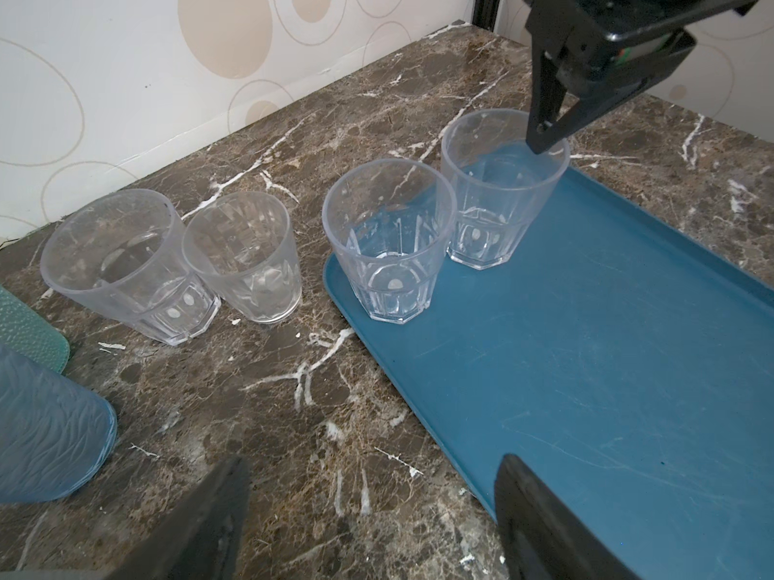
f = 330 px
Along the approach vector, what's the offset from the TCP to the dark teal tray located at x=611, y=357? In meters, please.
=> About 0.126 m
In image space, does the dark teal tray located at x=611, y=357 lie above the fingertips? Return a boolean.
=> True
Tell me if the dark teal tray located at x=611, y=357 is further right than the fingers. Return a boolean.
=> True
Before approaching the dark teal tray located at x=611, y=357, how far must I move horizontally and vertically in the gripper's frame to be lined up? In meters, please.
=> Right: 0.174 m and down: 0.060 m
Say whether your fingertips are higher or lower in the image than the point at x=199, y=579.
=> Higher
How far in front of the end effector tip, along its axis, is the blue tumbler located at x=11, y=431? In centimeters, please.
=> About 5.5 cm
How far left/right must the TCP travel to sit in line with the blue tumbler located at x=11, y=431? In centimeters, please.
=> Left: 18.3 cm
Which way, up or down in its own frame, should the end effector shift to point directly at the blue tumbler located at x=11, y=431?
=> Down
